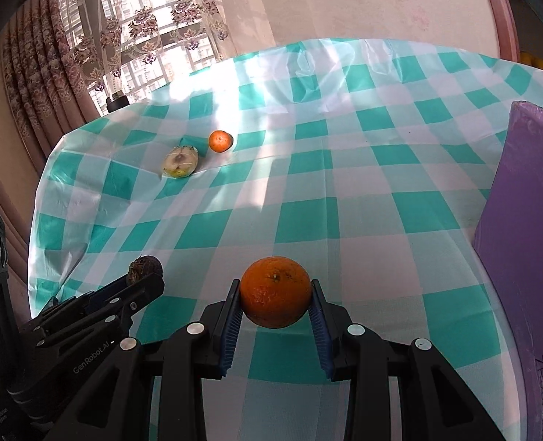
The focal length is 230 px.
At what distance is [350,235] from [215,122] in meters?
0.373

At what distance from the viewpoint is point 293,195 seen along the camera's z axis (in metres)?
0.239

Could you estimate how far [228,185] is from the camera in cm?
29.6

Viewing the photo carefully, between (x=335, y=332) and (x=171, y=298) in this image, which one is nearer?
(x=335, y=332)

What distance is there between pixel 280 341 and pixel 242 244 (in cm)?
9.8

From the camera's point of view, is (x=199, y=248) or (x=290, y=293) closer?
(x=290, y=293)

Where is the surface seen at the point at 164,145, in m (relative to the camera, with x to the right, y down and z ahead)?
(-0.191, -0.136, 0.359)

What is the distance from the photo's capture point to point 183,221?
26.1 cm

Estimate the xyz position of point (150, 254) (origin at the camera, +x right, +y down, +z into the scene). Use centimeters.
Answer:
(-14.0, 3.8, 23.2)

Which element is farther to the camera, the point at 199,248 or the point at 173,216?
the point at 173,216

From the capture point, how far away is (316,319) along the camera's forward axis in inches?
3.62

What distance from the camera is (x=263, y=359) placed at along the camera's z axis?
4.80 inches

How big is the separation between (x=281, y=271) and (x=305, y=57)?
421mm

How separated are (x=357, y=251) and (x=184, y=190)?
26.6 centimetres

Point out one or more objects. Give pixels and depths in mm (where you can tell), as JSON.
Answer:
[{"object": "plastic-wrapped cut fruit", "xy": [180, 162], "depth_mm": 348}, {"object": "dark fruit", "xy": [144, 269], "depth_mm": 153}, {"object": "curtained window", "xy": [145, 42]}, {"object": "purple box", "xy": [528, 222]}, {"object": "large orange", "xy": [276, 291], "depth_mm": 99}]

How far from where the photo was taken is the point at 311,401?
0.095 metres

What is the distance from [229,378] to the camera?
11.6 cm

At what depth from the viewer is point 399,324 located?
0.370 ft
